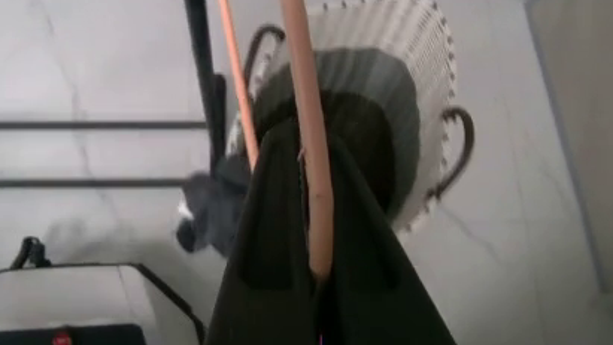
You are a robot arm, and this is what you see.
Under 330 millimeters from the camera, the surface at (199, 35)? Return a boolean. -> false
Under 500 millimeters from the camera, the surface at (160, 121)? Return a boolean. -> false
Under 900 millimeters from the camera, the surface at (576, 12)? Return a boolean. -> false
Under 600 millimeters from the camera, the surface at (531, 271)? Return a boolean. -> false
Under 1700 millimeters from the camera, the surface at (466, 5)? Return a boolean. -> true
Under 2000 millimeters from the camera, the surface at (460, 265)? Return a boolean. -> true
